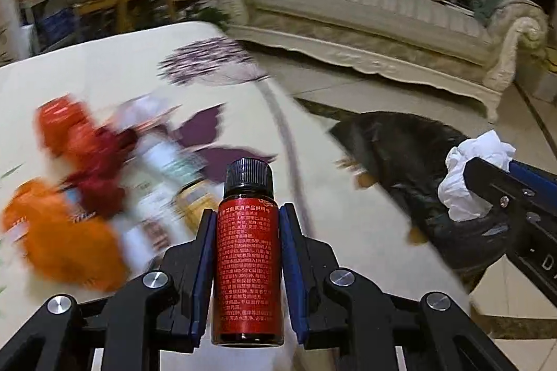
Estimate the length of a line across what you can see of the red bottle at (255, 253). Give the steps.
Real size ≈ 2.1 cm
Edge pixels: (215, 253), (280, 253)
Apparent size = 280 − 215 = 65 px
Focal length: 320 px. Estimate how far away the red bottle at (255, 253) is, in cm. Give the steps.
Depth = focal length × real size / apparent size = 320 × 2.1 / 65 = 10.3 cm
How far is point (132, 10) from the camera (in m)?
1.21
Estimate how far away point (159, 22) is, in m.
1.35
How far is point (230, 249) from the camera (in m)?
0.10
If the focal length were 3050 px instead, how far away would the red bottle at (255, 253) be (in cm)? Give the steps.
Depth = focal length × real size / apparent size = 3050 × 2.1 / 65 = 98.5 cm
